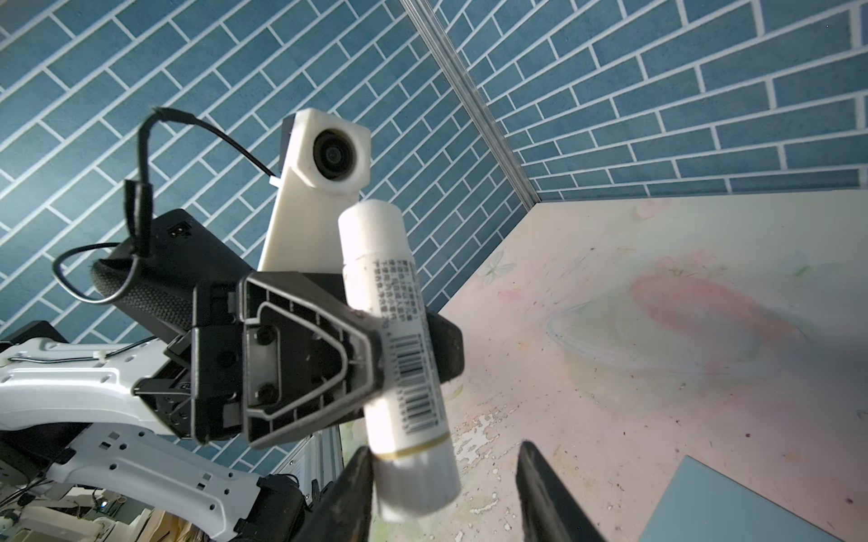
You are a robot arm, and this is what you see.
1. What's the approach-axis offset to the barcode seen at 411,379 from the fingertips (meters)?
0.009 meters.
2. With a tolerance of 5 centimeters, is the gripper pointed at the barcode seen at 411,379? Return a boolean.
True
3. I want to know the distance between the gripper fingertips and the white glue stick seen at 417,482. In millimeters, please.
10 millimeters.
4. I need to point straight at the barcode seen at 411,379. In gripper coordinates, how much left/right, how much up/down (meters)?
Left: 0.008 meters, up: 0.022 meters.
